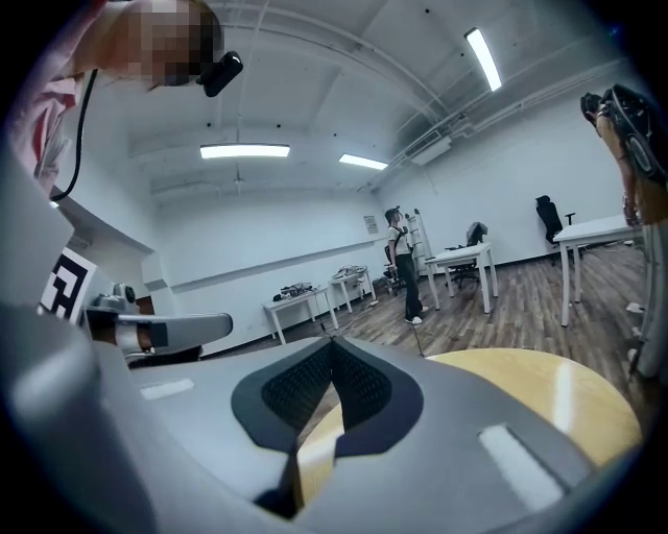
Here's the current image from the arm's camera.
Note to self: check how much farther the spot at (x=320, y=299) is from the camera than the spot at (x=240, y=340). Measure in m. 0.85 meters
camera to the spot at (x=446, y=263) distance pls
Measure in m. 1.79 meters
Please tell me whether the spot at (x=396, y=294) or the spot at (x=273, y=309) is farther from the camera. the spot at (x=396, y=294)
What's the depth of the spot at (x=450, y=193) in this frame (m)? 2.93 meters
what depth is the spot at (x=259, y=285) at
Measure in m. 2.85 meters
